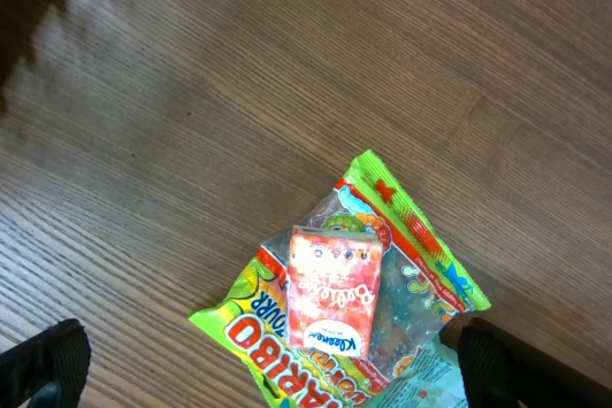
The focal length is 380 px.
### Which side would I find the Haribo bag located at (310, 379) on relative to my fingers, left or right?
right

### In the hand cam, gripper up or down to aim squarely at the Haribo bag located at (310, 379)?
down

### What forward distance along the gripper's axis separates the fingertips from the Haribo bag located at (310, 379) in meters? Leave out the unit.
0.102

